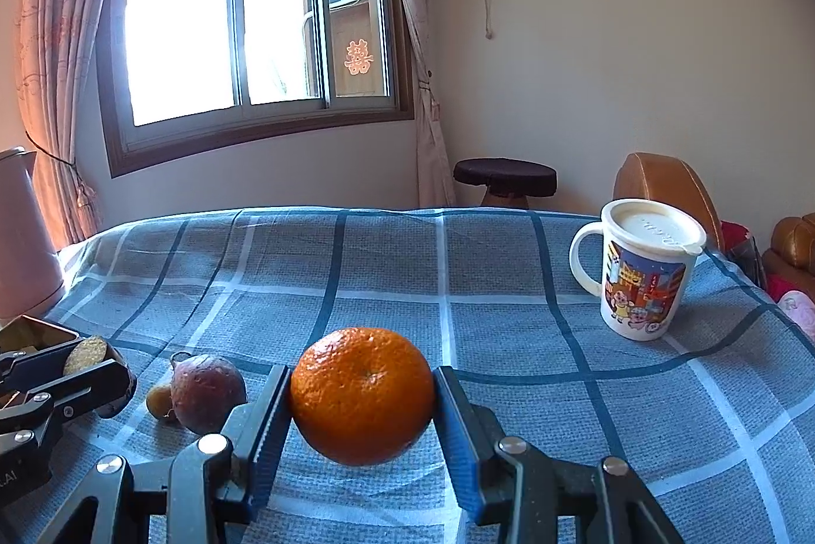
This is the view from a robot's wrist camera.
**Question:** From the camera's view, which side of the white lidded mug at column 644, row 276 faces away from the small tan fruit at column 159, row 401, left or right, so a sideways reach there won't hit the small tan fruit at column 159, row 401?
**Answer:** Right

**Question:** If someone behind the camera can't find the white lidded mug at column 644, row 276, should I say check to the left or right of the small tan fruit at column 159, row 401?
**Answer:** Right

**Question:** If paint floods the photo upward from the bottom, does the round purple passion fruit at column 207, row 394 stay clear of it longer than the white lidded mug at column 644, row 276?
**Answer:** No

